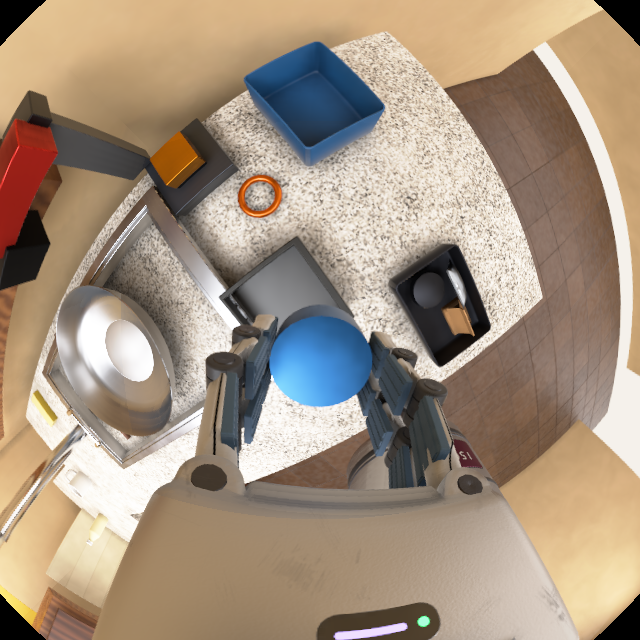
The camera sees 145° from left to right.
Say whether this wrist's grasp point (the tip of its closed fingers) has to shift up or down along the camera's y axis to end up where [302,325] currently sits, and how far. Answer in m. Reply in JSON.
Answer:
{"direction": "up", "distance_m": 0.027}

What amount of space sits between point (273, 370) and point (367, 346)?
2.21 inches

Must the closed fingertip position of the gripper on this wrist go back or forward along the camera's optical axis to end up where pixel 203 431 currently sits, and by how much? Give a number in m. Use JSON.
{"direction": "back", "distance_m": 0.085}

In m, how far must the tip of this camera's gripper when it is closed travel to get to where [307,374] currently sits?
0.008

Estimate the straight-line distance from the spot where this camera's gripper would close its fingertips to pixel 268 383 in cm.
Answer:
3.3

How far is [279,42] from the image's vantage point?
28.0 centimetres

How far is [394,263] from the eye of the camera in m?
0.400

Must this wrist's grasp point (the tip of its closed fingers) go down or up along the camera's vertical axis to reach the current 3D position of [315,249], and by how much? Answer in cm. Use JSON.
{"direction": "up", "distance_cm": 14.2}

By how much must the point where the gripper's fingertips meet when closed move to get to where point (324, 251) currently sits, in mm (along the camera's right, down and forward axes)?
(7, -139, 245)

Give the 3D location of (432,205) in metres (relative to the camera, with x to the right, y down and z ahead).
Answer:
(0.190, -0.193, 0.370)

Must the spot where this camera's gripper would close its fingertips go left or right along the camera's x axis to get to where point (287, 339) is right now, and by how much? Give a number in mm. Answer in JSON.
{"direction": "left", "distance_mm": 18}

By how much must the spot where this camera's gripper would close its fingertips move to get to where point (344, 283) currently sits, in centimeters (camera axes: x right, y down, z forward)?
(4.0, -9.0, 26.2)

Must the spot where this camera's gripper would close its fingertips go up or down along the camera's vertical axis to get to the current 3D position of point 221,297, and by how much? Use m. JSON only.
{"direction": "up", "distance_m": 0.062}

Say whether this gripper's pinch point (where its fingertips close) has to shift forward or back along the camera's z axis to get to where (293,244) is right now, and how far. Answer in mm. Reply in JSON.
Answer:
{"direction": "forward", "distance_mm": 179}

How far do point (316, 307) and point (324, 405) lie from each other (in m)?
0.062

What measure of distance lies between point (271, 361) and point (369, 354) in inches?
2.23

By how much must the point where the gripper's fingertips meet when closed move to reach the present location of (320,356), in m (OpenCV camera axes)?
(0.000, -0.010, -0.003)

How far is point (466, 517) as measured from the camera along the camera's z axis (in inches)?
1.42

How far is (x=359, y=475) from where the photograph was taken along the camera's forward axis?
19.45 inches

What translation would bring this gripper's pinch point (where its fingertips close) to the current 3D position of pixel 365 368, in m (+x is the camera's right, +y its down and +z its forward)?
(0.027, -0.002, 0.001)
